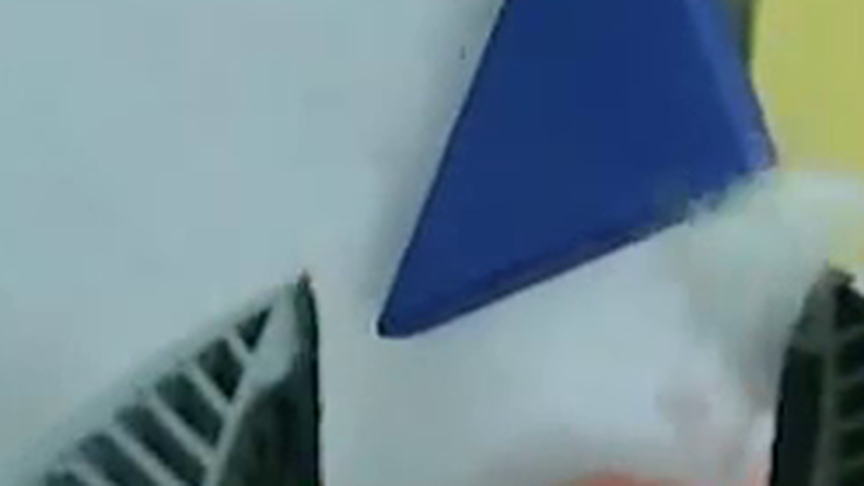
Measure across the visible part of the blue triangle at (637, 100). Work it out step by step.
True span ~ 3.4 cm
Edge pixels: (488, 42), (771, 153)
Span in the image = sqrt((771 - 488)**2 + (153 - 42)**2) = 304 px
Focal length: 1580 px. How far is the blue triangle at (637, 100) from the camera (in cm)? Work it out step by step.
Distance = focal length * true span / span in the image = 1580 * 3.4 / 304 = 17.7 cm
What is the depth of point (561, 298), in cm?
17.7
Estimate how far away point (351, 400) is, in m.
0.183
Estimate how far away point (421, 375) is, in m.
0.181
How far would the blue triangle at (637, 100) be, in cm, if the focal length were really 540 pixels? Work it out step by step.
Distance = focal length * true span / span in the image = 540 * 3.4 / 304 = 6.0 cm
